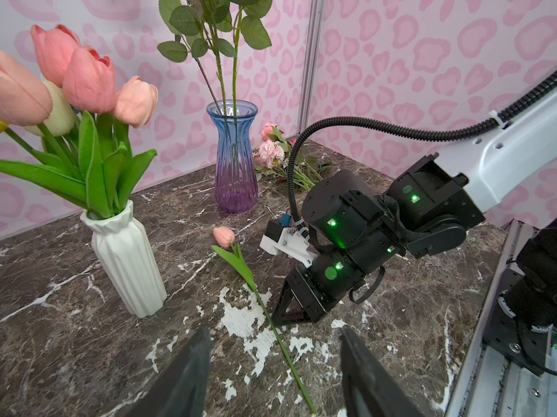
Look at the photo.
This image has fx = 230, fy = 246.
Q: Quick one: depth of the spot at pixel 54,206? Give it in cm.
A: ~52.5 centimetres.
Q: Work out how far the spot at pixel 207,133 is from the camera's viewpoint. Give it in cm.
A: ~71.9 centimetres.
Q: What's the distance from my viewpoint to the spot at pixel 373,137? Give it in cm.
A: ~81.5 centimetres.
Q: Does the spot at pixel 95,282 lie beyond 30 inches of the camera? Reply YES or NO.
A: NO.
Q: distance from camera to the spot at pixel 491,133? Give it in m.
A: ~0.215 metres.
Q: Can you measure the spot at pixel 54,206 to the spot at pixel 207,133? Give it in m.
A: ~0.411 metres.
